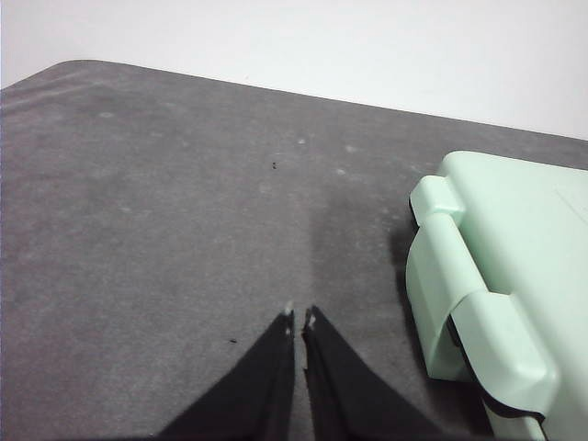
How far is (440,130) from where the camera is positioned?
64.6 centimetres

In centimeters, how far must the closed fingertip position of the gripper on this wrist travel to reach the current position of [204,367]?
13.6

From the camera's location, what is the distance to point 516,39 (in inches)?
25.26

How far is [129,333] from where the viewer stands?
0.247m

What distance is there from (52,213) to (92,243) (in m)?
0.052

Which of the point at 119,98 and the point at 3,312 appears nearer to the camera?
the point at 3,312

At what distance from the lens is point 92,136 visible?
0.448m

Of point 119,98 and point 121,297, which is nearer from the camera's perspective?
point 121,297

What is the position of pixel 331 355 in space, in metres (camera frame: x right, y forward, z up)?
(0.007, 0.091, -0.029)

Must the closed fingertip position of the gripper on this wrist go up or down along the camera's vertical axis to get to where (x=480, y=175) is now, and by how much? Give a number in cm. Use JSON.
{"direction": "up", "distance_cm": 6.2}

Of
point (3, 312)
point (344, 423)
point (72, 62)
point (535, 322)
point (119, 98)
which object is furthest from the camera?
point (72, 62)

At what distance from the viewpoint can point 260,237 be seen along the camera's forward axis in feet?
1.134

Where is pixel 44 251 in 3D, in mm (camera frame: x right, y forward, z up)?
(-179, 293, -21)

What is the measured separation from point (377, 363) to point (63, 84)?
55.1 cm

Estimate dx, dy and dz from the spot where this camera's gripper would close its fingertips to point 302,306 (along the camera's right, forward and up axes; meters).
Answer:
(0.000, 0.164, -0.029)

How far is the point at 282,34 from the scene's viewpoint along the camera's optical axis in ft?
2.107

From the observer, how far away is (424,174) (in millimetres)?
500

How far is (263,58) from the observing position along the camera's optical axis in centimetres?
66.2

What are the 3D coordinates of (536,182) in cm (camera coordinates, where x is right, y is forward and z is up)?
(17.1, 30.5, 2.8)

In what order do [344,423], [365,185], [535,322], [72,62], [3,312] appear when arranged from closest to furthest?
[344,423], [535,322], [3,312], [365,185], [72,62]

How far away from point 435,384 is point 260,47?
1.853 ft

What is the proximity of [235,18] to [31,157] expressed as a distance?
1.226ft

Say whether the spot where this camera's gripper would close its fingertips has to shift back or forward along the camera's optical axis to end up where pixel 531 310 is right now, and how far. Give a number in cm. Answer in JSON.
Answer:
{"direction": "forward", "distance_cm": 7.2}

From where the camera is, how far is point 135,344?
0.242 meters

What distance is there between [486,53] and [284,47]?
1.033ft

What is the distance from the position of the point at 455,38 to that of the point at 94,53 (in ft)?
1.845

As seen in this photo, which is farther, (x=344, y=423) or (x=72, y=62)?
(x=72, y=62)
